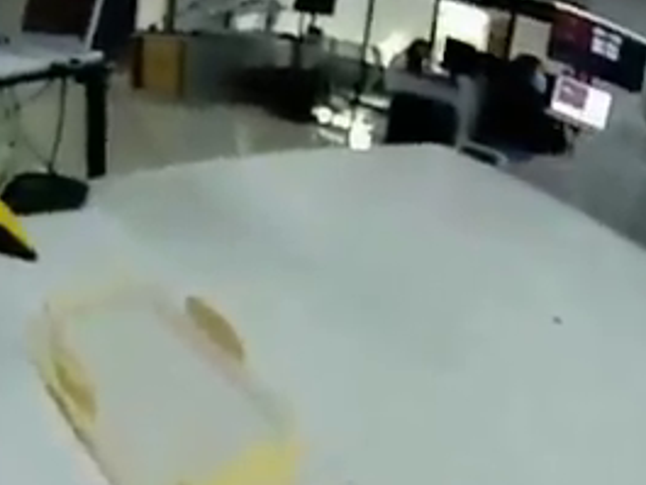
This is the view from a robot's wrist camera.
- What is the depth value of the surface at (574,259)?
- 711 mm
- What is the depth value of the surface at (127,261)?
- 422 mm
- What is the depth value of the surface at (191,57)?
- 4667 mm
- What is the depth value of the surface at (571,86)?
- 2911 mm
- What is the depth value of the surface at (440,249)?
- 592 mm
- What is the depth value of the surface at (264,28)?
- 5287 mm
